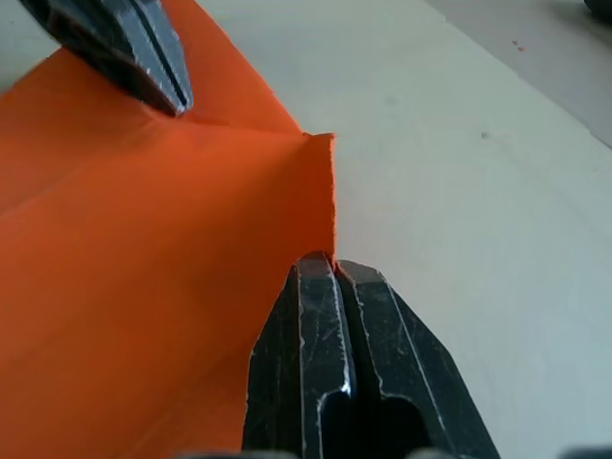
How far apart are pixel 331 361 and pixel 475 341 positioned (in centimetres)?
9.1

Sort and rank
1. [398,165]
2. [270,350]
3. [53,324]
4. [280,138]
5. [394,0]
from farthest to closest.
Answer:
[394,0]
[398,165]
[280,138]
[53,324]
[270,350]

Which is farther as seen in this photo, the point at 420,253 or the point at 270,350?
the point at 420,253

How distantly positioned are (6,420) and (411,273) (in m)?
0.116

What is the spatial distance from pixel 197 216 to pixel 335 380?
7.6cm

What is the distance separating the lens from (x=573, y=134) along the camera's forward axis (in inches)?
8.59

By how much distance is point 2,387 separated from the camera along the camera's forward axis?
3.82 inches

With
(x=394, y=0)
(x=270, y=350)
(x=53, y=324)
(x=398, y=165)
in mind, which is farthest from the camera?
(x=394, y=0)

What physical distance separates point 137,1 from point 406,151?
113mm

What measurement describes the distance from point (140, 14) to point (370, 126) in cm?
10.0

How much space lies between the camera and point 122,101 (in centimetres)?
14.7

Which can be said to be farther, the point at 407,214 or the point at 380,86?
the point at 380,86

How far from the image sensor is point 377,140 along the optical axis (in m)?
0.182

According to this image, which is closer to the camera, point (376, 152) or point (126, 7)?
point (126, 7)

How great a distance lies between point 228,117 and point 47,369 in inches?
3.45

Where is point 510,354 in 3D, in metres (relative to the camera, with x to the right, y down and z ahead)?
(0.064, 0.039, 0.138)

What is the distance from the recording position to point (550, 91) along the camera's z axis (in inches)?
9.36

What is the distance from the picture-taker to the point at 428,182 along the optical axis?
6.87 inches

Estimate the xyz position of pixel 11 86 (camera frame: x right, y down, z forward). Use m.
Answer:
(-0.106, -0.052, 0.154)

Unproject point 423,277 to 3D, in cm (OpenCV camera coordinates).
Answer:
(3.9, 1.6, 14.8)

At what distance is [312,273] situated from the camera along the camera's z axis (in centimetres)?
8.0

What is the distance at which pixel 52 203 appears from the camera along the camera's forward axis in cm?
12.0

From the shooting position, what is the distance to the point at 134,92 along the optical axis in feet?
0.447
